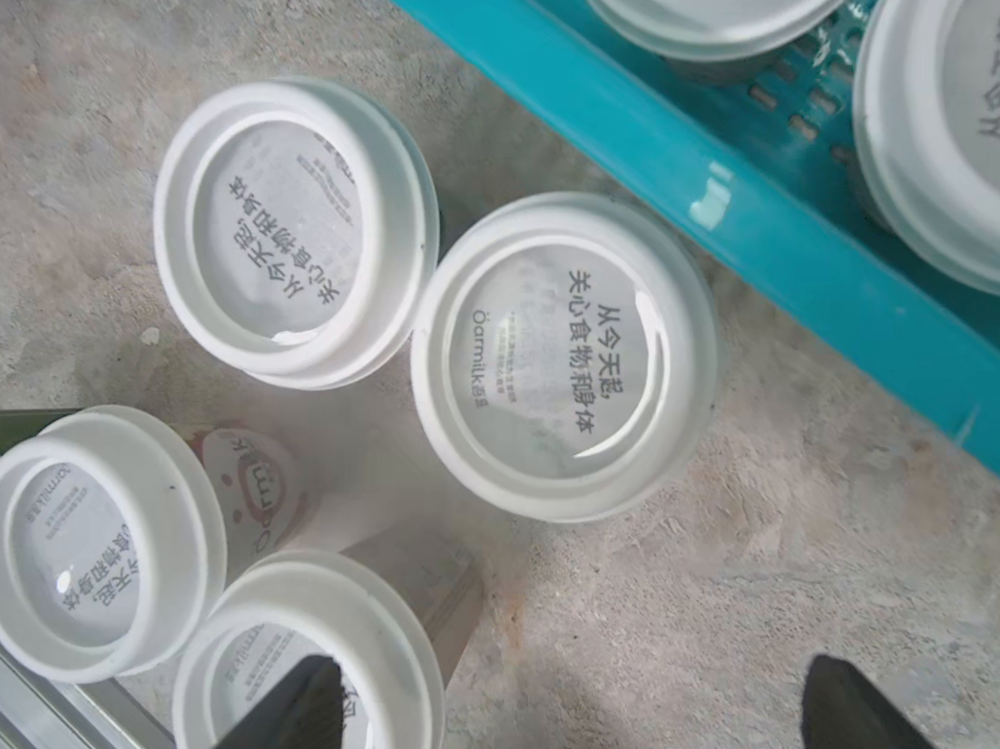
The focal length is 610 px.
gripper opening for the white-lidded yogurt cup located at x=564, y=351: 0.069 metres.
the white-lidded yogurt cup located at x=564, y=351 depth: 0.144 metres.
